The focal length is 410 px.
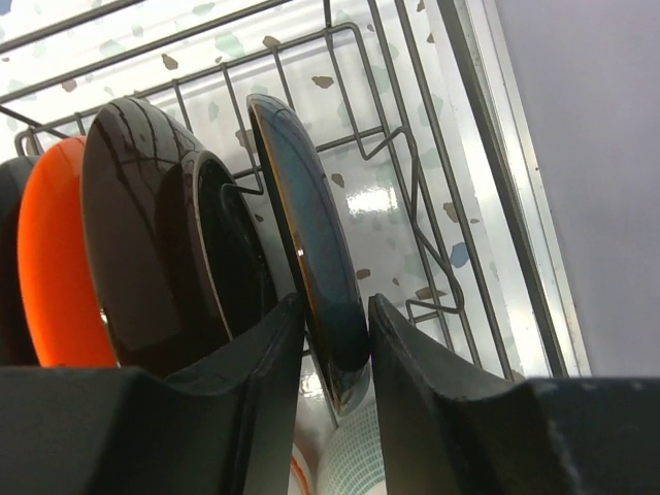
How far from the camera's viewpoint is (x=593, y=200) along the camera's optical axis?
0.741ft

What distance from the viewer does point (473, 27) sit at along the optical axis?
0.25 metres

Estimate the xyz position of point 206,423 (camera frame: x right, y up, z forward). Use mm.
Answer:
(-16, -20, 49)

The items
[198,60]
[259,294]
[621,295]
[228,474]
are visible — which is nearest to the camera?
[228,474]

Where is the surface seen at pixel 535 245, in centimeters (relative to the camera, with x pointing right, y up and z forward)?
(12.5, 0.5, 25.4)

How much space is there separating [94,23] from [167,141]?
7.40 inches

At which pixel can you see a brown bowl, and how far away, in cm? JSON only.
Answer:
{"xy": [145, 237], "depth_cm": 10.6}

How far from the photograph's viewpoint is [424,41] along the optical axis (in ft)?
0.79

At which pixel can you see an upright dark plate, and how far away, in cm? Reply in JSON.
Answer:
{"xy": [310, 228], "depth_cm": 11.5}

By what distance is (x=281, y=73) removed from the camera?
0.801ft

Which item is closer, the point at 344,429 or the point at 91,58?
the point at 344,429

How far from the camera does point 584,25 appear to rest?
0.658 ft

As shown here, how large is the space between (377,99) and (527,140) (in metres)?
0.10

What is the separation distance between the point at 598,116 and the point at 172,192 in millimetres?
210

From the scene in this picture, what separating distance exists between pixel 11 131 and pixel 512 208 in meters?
0.30

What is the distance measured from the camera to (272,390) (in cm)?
7.9

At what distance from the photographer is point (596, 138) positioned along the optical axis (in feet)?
0.70

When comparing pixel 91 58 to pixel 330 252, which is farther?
pixel 91 58

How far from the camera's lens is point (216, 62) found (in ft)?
0.81
